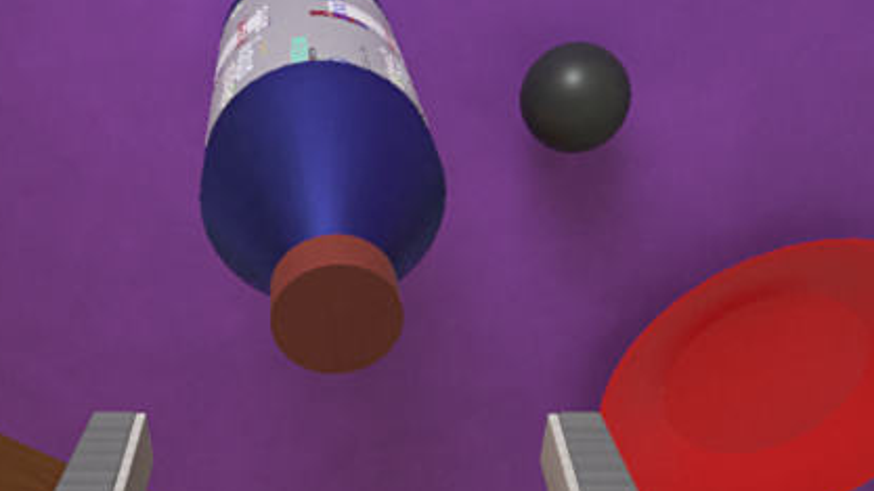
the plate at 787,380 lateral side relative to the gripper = right
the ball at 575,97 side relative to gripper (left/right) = right
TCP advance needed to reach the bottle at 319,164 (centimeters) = 6.9
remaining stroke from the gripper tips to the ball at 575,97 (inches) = 7.4
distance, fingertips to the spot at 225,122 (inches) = 4.0
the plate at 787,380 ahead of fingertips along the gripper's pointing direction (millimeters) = 234
